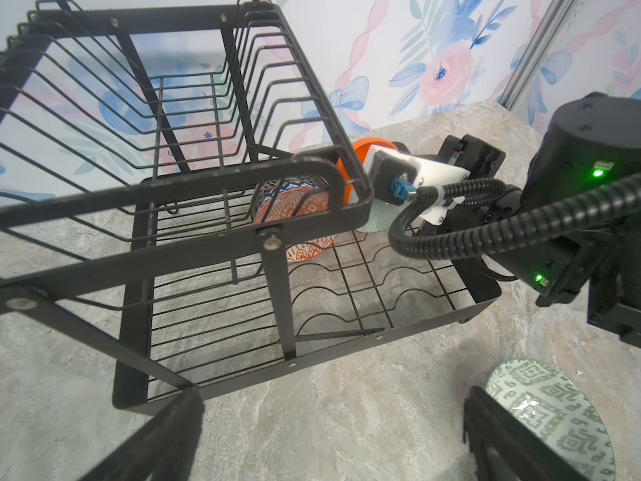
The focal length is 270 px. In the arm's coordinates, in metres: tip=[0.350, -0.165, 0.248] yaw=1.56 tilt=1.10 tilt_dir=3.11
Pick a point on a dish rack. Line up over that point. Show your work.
Dish rack: at (151, 191)
Going straight down, the gripper lands at: (320, 441)
Error right in the image ≈ -0.062 m
Error up in the image ≈ 0.052 m
Image right, in the arm's axes = (cos(yaw), sin(yaw)) = (cos(1.56), sin(1.56)) = (0.011, 1.000)
Image up, in the arm's axes = (-sin(yaw), cos(yaw)) = (-1.000, 0.011)
Move = error right × image right + error up × image up = -0.062 × (0.011, 1.000) + 0.052 × (-1.000, 0.011) = (-0.053, -0.061) m
Goal = tip + move = (0.350, -0.165) + (-0.053, -0.061) = (0.297, -0.226) m
Length of the move = √((-0.053)² + (-0.061)²) = 0.081 m
Lined up to begin with (within 0.02 m)? 0.081 ≥ 0.02, so no
